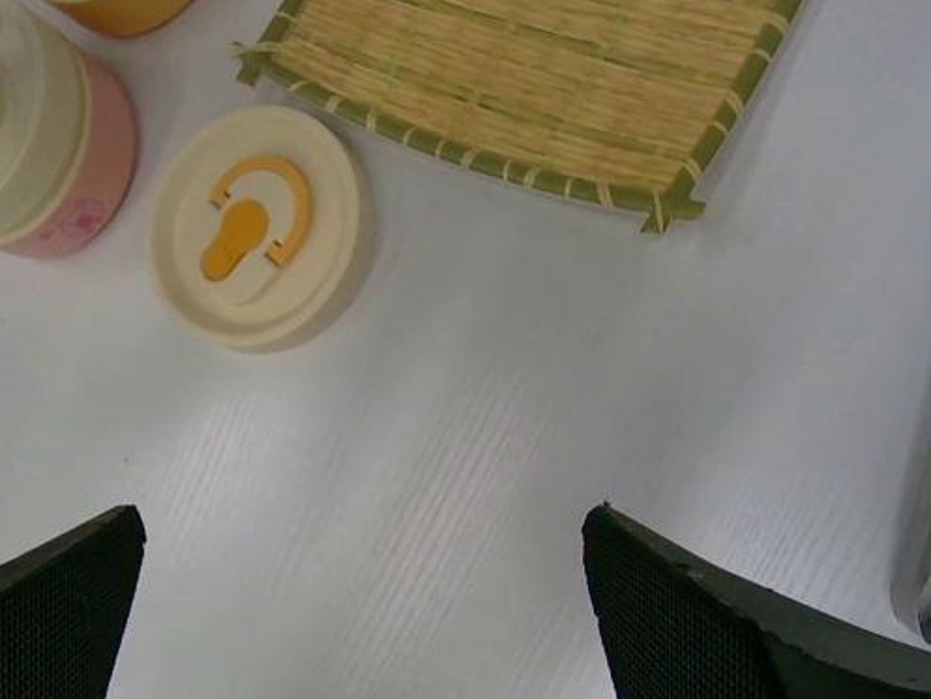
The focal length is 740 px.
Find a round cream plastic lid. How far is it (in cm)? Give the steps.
Position in the image: (261, 201)
Edges: (259, 105), (259, 349)
Span in the image = 349 - 105 = 244 px
True span ≈ 11.6 cm
Distance from the camera = focal length * true span / span in the image = 740 * 11.6 / 244 = 35.2 cm
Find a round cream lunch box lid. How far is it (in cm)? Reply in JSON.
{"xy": [8, 148], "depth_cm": 33.8}
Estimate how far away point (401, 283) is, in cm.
33.3
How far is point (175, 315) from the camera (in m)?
0.353
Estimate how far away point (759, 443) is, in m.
0.279
